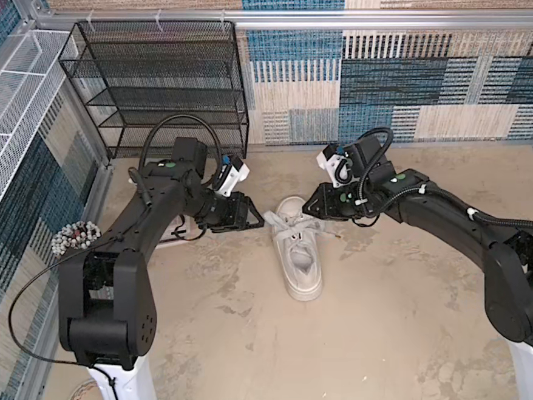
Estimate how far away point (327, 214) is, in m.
0.83
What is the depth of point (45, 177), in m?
1.00
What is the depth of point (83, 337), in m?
0.52
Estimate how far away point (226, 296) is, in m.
0.96
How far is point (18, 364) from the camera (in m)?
0.90
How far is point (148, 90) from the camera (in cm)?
111.6
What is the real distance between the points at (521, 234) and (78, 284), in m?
0.53
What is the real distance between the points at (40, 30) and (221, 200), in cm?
53.7
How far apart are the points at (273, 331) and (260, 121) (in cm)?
54.2
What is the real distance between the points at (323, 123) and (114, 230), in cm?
73.9
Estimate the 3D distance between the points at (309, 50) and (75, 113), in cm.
58.7
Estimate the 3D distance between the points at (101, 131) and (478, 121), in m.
0.99
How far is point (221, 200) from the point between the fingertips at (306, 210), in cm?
19.0
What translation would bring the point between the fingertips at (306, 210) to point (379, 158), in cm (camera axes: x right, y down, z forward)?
12.4, -9.4, -16.8
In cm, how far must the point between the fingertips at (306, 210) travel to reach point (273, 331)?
24.9
